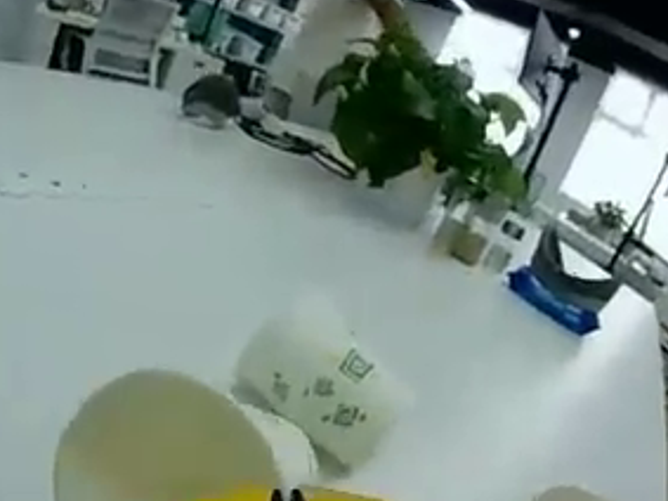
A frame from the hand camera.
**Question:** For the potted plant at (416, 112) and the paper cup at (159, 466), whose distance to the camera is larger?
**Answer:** The potted plant.

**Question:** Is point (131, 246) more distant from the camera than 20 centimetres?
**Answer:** Yes.

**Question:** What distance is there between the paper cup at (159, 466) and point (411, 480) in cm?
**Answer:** Approx. 20.4 centimetres.

